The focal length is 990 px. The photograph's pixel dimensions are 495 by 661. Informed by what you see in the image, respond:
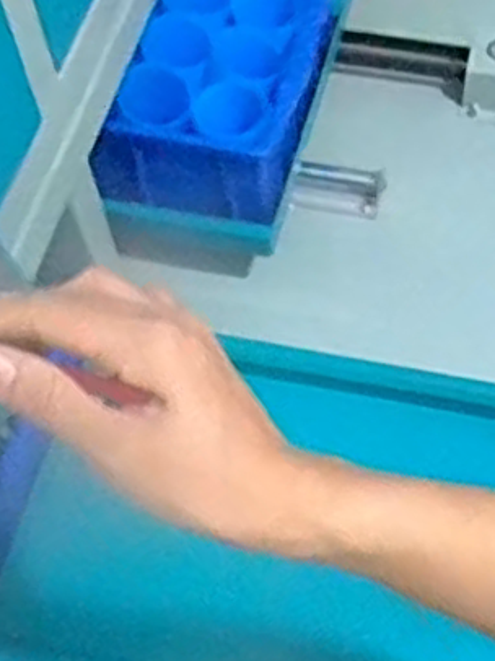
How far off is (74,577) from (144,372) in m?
0.429

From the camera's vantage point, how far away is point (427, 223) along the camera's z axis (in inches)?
39.34

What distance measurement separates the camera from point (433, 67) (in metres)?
1.044

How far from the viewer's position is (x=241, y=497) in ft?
1.115

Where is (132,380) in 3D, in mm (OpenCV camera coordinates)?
(-39, 18, 347)

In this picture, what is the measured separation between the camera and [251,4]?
894 mm

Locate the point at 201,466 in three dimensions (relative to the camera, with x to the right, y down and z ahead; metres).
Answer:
(-0.016, 0.047, 0.339)

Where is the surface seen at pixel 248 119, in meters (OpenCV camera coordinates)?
(0.003, -0.169, 0.846)

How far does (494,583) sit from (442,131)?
29.44 inches

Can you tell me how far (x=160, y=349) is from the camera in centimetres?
34.4

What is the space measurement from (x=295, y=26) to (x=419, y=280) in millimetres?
259

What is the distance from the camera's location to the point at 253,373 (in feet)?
2.646

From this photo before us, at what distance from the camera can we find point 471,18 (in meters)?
1.145

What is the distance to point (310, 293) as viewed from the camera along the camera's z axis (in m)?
0.955

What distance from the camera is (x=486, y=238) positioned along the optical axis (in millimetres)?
1006
